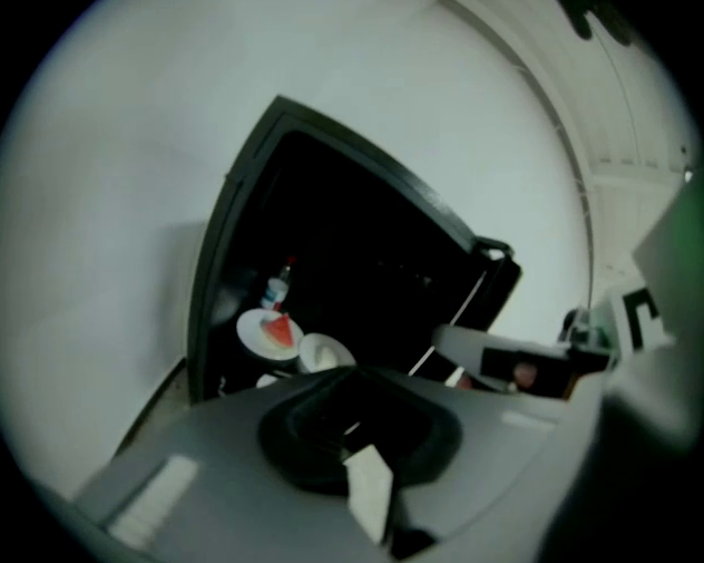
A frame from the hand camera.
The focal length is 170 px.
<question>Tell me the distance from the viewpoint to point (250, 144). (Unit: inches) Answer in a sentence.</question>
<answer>From where the picture was taken, point (250, 144) is about 5.1in away.</answer>
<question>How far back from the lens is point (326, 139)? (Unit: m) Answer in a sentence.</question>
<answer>The estimated depth of point (326, 139) from the camera is 0.147m.</answer>
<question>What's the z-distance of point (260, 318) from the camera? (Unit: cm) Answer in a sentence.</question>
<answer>The z-distance from the camera to point (260, 318) is 36.2cm.</answer>
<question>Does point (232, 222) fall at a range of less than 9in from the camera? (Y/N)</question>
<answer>Y</answer>
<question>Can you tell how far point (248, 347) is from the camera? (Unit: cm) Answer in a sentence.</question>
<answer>From the viewpoint of this photo, point (248, 347) is 27.2cm away.</answer>
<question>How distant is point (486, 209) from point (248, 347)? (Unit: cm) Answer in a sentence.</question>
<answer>The direct distance between point (248, 347) and point (486, 209) works out to 99.9cm.</answer>
